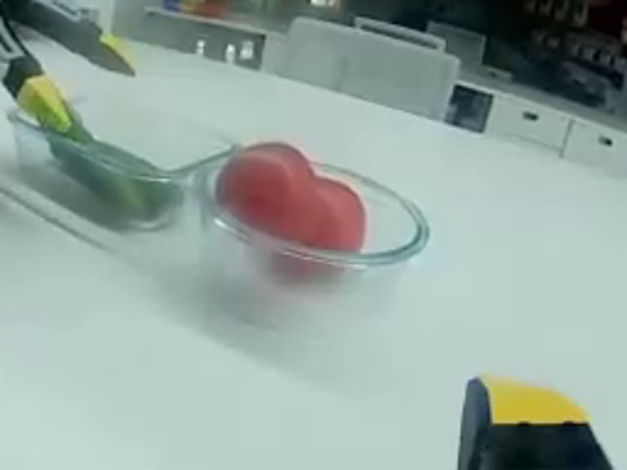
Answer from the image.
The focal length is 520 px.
Query: Could you estimate how far the container at 108,177 is from the camera?
[A] 0.242 m
[B] 0.363 m
Result: B
Query: So how far away from us is the bowl at 322,228 in this picture?
[A] 0.355 m
[B] 0.134 m
[C] 0.579 m
[D] 0.218 m
Result: A
Query: Depth to pixel 498,456, please.
[A] 0.175 m
[B] 0.089 m
[C] 0.046 m
[D] 0.343 m
Result: B
Query: For this image, is the camera closer to pixel 150,35 or not, when compared with pixel 400,375?
[A] No
[B] Yes
Result: A
Query: How far from the camera would you say pixel 248,400 is?
[A] 0.853 m
[B] 0.474 m
[C] 0.147 m
[D] 0.264 m
Result: D
Query: I want to know how far the container at 108,177 is from the bowl at 322,228.
[A] 0.052 m
[B] 0.163 m
[C] 0.092 m
[D] 0.029 m
Result: B
Query: Tell me which of pixel 535,3 and pixel 373,383 is more distant from the lens.
[A] pixel 373,383
[B] pixel 535,3
Result: B
Query: What's the range from the camera to pixel 579,94?
[A] 1.969 m
[B] 1.101 m
[C] 3.520 m
Result: C
